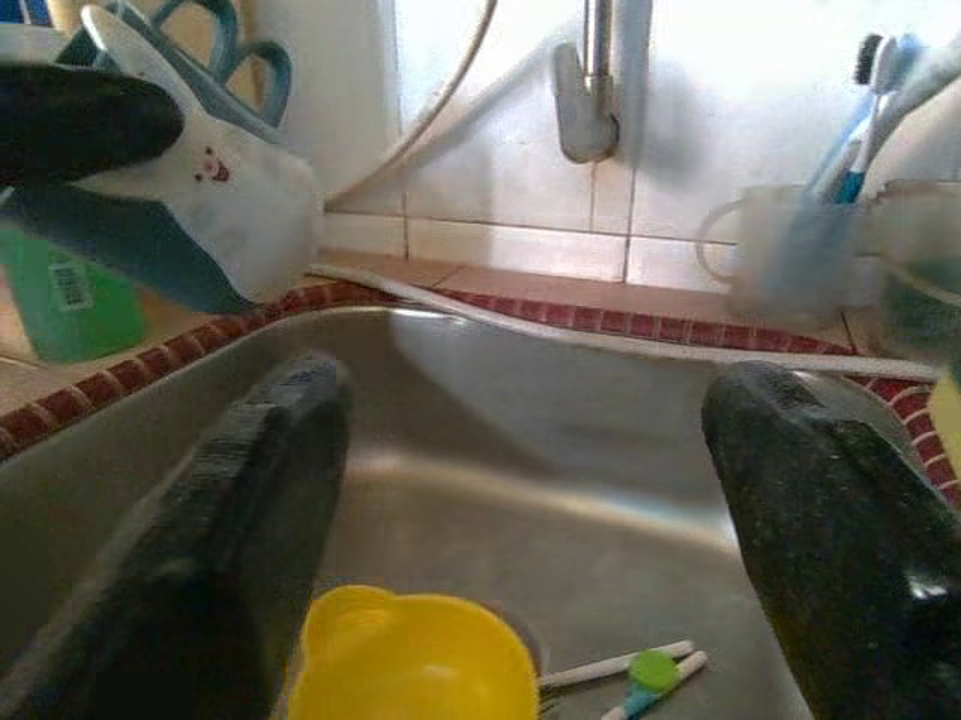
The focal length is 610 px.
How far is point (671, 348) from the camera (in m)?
0.37
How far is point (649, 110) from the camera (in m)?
0.41
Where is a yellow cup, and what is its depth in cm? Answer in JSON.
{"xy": [404, 675], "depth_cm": 28.7}
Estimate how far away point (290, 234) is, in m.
0.23
